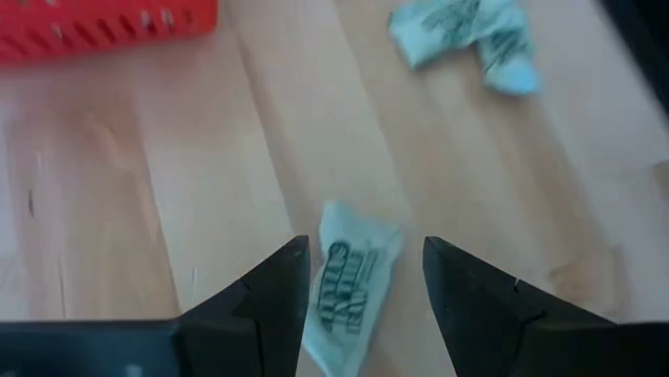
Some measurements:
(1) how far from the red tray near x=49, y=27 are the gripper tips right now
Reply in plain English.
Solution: My estimate: 0.128 m.
